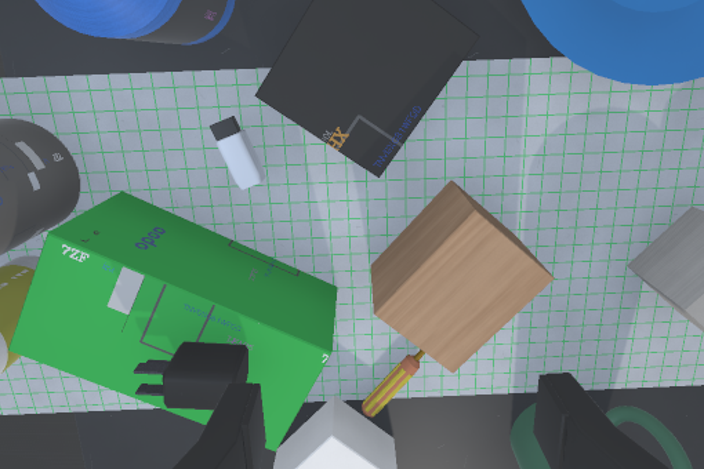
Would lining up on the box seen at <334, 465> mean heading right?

no

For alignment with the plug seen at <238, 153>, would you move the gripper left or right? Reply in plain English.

Relative to the gripper, the plug seen at <238, 153> is on the left.

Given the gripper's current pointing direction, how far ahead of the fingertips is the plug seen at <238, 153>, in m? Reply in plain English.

Looking down the gripper's axis, the fingertips are behind the plug seen at <238, 153> by 0.168 m.

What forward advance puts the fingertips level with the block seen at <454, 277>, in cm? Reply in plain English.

In the pointing direction, the distance still to close between the jaws and the block seen at <454, 277> is 12.2 cm.

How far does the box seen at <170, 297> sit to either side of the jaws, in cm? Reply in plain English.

The arm's lateral step to align the jaws with the box seen at <170, 297> is 10.9 cm left.

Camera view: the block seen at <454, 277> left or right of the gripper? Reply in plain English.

Horizontally, the block seen at <454, 277> is offset from the gripper to the right.

